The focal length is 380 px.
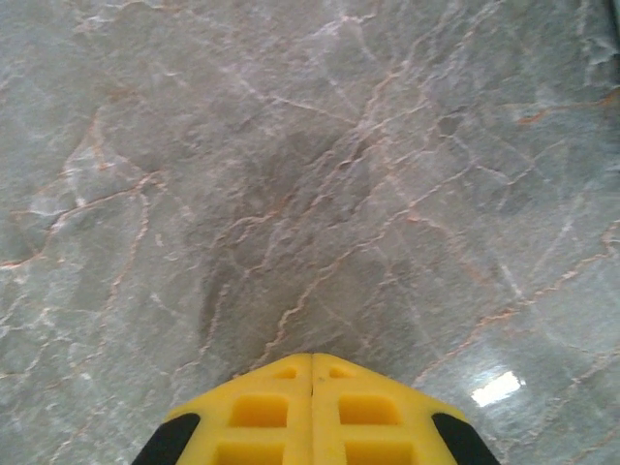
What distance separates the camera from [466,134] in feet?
0.29

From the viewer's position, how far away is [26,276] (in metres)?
0.09

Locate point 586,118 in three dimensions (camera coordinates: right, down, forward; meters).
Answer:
(0.064, -0.026, 0.088)

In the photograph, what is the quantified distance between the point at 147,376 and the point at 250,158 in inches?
2.37

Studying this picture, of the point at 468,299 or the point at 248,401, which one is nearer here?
the point at 248,401

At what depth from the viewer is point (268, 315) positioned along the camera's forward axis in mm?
93

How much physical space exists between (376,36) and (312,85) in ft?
0.06

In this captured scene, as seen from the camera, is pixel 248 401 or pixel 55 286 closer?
pixel 248 401

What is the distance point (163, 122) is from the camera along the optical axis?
0.285 feet

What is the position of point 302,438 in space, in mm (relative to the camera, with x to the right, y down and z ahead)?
(-2, 32, 57)

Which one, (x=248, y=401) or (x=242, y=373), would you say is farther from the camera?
(x=242, y=373)

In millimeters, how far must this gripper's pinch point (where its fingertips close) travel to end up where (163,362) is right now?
38

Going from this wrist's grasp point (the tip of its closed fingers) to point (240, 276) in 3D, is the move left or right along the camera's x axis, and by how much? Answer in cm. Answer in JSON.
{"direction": "left", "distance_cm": 1.8}

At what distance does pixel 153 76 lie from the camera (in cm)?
8.5

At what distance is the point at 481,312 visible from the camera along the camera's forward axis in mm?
94

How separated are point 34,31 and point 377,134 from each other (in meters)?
0.08

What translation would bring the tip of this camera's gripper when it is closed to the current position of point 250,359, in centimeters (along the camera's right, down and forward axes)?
(-1.6, -0.3, 0.1)

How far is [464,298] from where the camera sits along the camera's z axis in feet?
0.31

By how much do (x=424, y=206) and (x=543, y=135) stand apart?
33 millimetres

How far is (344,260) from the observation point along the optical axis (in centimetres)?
9.2

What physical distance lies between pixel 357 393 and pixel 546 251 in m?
0.06

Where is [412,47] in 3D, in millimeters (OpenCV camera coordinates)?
(22, -41, 86)

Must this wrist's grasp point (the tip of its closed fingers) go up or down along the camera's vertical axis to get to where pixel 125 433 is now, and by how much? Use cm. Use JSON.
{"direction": "down", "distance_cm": 1.7}

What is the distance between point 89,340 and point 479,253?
0.322ft

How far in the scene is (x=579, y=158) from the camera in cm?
8.9
